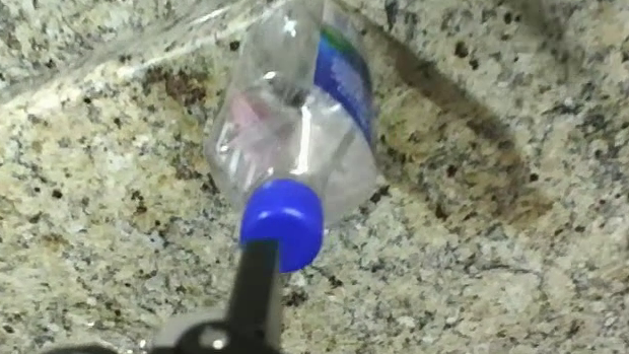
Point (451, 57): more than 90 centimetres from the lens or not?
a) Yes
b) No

b)

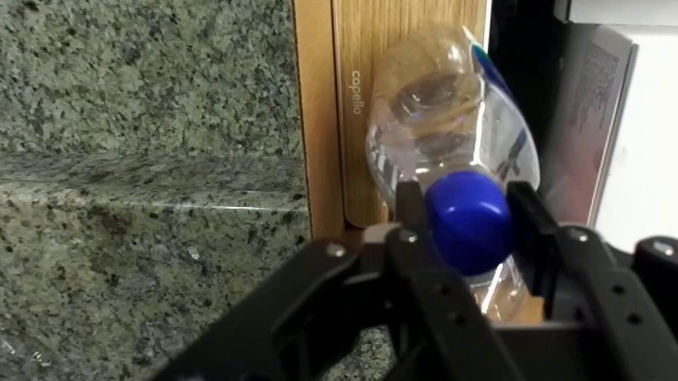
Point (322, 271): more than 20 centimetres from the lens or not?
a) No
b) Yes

a)

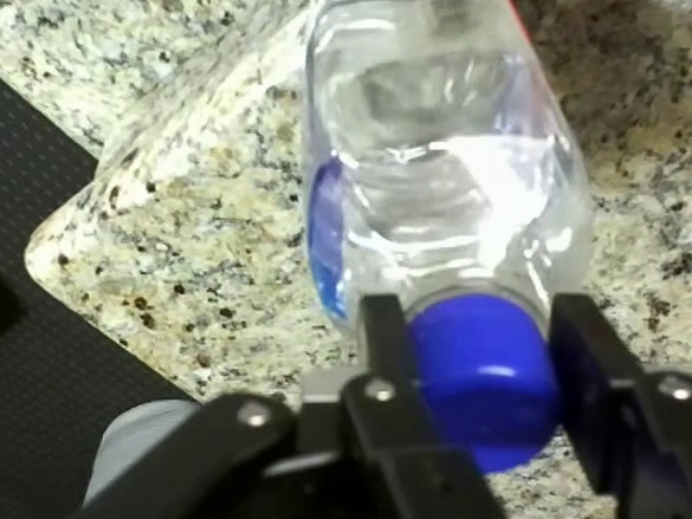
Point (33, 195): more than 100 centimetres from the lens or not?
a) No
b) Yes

b)

